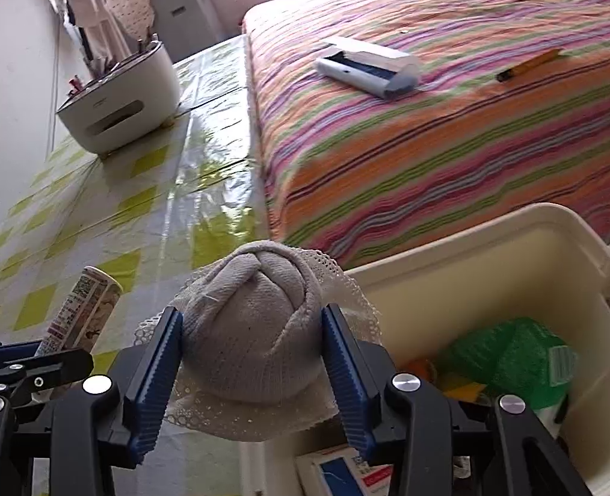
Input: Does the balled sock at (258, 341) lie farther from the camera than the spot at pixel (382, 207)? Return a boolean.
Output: False
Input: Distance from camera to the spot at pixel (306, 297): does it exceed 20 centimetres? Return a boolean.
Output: False
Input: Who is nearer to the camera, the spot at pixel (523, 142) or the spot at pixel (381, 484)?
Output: The spot at pixel (381, 484).
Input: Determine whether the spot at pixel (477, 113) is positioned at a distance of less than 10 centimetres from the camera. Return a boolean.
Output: False
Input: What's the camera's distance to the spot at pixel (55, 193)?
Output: ~53.7 centimetres.
